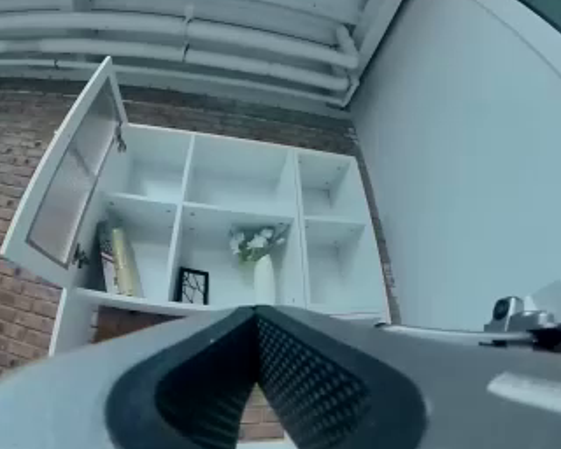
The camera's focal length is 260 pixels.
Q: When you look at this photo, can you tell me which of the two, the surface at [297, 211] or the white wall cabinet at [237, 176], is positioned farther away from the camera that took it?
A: The white wall cabinet at [237, 176], by depth.
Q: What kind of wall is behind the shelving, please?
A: A brick wall.
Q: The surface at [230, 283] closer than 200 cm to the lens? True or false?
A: true
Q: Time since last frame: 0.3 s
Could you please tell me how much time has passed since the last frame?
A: 0.3 s
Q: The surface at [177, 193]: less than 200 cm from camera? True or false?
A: true
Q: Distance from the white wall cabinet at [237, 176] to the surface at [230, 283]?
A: About 47.9 cm.
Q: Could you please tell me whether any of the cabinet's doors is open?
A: Yes, one is open.
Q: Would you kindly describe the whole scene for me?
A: A white shelving unit with several compartments stands against a brick wall, with a glass-paneled door swung open on the left. Its shelves hold some books, a dark-framed item and a white vase of flowers, while white pipes run along the ceiling above. Dark gripper fingers reach in from the bottom of the view.
